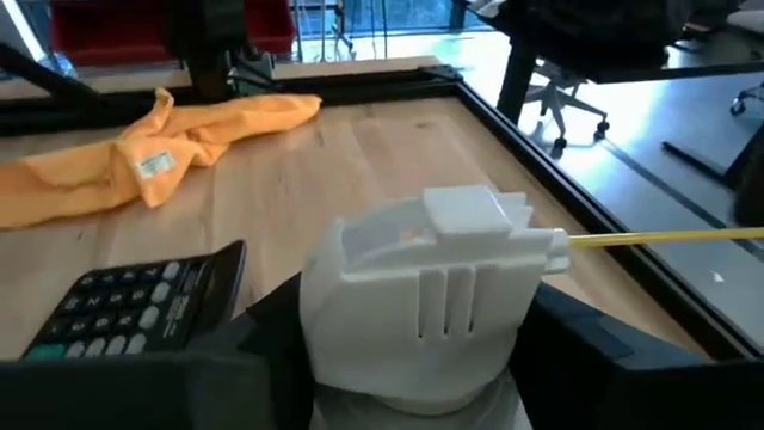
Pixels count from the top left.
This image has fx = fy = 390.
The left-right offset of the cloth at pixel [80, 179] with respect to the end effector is 32.4 cm left.
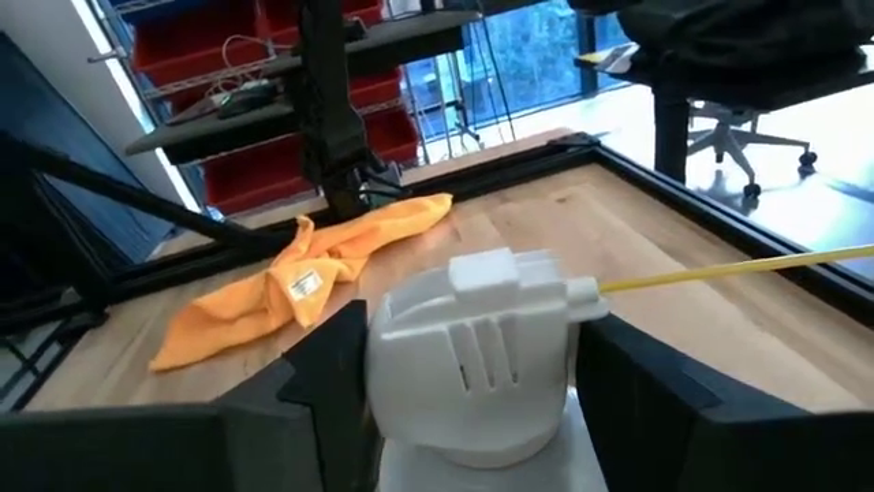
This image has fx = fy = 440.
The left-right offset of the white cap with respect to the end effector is 0.4 cm left.
